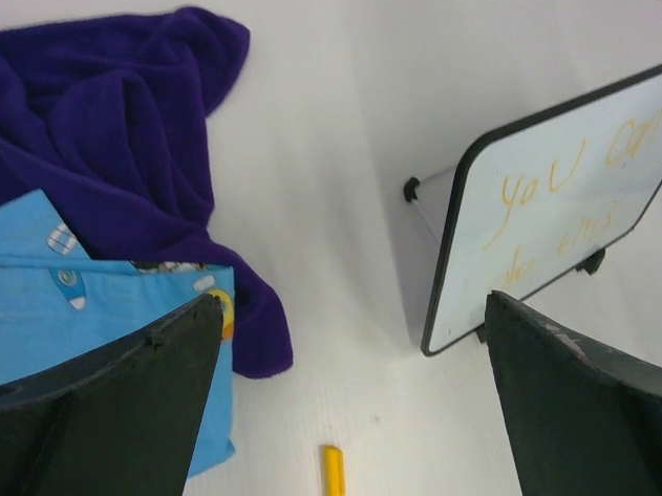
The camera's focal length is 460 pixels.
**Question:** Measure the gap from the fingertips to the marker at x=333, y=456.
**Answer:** About 23.8 centimetres.

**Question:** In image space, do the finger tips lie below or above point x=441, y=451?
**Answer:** The finger tips appear above point x=441, y=451 in the photo.

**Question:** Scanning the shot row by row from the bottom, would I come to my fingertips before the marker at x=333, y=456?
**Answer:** No.

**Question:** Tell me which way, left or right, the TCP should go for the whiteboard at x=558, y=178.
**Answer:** I'd say right.

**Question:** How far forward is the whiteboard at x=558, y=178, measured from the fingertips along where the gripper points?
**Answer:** The whiteboard at x=558, y=178 is 14.9 centimetres ahead.

